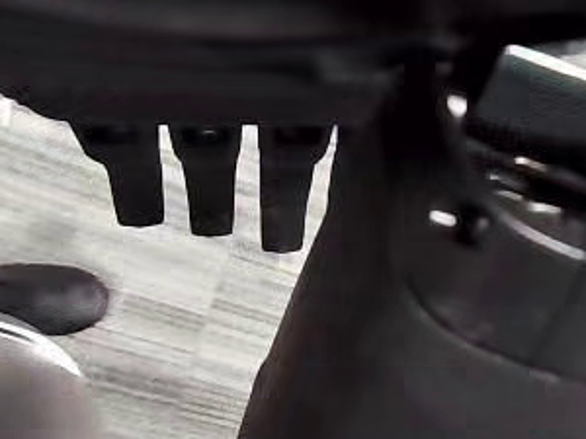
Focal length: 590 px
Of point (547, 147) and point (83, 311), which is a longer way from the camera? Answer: point (83, 311)
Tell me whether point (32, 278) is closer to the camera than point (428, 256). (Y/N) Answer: N
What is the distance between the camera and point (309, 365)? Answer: approx. 0.067 meters
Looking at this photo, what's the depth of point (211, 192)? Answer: approx. 0.165 meters
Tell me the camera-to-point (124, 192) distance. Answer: approx. 0.153 meters
